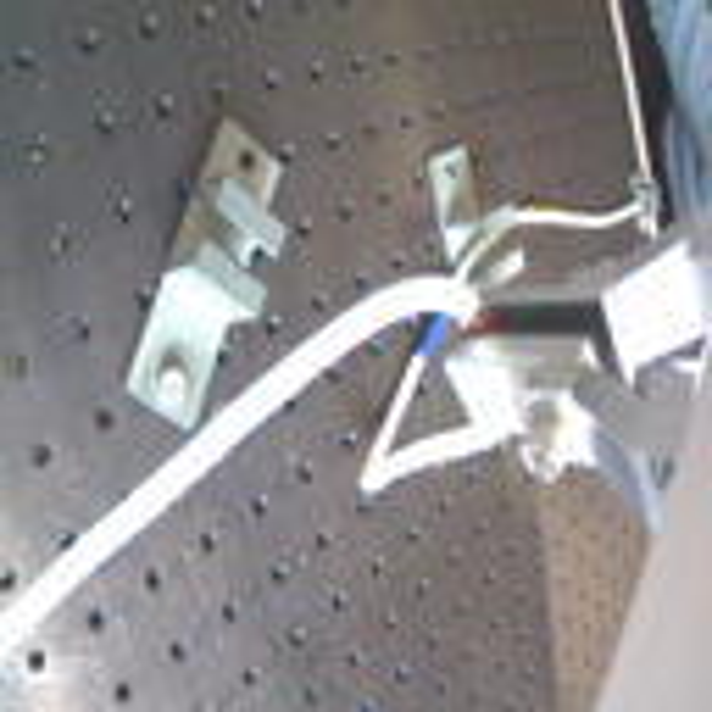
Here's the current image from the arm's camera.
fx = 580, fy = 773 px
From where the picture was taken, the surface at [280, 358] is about 240 millimetres away.
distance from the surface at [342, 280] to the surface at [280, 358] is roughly 41 millimetres
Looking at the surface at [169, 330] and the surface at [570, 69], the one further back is the surface at [570, 69].
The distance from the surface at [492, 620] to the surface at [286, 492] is 162 millimetres.
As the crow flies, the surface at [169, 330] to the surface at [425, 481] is 145 millimetres.
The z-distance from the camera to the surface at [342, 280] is 260 millimetres.
